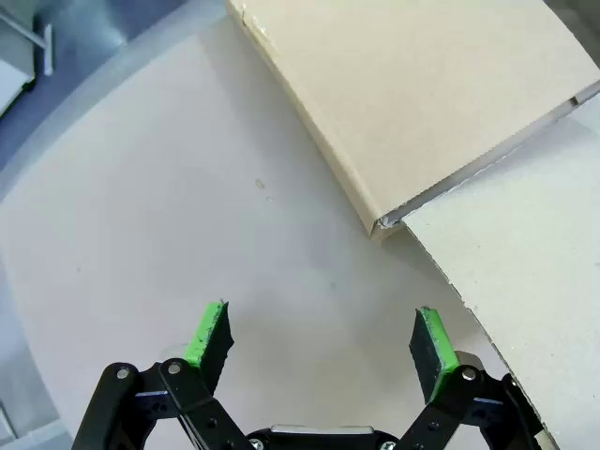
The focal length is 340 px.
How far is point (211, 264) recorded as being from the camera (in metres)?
0.255

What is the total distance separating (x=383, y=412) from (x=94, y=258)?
0.279 metres

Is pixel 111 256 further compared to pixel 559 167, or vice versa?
pixel 111 256

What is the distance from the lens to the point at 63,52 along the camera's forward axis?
1320 millimetres

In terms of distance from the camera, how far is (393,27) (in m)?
0.138

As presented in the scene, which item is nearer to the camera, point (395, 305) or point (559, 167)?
point (559, 167)

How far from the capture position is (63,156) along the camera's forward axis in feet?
0.952

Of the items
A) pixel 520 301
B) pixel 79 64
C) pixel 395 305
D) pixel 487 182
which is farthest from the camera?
pixel 79 64

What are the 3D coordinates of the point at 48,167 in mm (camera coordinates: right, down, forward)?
(-273, -68, 292)

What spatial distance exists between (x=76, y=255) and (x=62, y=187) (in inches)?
2.92

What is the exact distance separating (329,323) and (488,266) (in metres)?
0.145

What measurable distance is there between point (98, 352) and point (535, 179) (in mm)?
348

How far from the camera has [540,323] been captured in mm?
97

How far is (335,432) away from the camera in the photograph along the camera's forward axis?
0.077 m

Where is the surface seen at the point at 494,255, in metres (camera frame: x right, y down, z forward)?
(0.073, 0.010, 0.114)

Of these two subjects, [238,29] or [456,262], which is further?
[238,29]

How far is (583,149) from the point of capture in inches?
4.82

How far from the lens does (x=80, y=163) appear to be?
28.5 centimetres

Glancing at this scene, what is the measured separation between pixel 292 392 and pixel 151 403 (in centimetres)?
16.6

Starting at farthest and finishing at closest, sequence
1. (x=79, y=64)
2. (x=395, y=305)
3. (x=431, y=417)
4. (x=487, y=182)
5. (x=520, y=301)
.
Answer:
(x=79, y=64)
(x=395, y=305)
(x=487, y=182)
(x=520, y=301)
(x=431, y=417)

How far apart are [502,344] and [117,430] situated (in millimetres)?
122

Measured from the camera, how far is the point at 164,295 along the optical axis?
0.258 m

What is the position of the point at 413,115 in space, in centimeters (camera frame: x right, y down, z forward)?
(4.7, -4.7, 13.1)
